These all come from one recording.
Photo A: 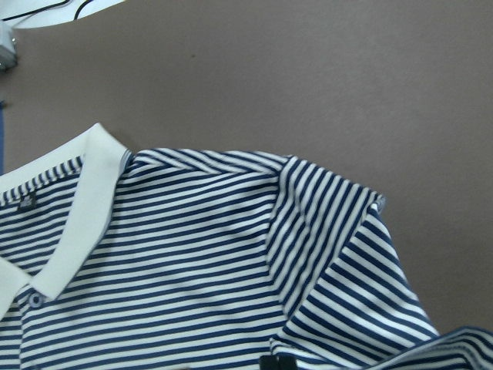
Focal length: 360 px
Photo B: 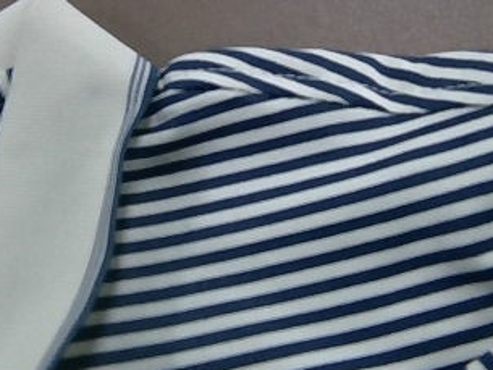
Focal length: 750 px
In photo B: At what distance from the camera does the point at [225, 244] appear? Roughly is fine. It's 182 mm away.
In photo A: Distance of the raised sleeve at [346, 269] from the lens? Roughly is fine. Close to 190 mm.
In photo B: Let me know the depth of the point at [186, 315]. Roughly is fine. The depth is 179 mm.
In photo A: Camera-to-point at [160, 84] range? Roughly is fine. The camera is 280 mm from the point at [160, 84].
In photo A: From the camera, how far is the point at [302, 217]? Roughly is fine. Looks like 216 mm.
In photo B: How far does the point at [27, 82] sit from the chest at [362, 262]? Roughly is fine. Somewhere around 96 mm.
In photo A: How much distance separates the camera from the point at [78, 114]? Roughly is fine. 293 mm from the camera.
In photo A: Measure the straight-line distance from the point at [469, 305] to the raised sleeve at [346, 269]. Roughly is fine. Straight line: 71 mm.
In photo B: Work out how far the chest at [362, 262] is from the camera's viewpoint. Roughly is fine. About 176 mm from the camera.
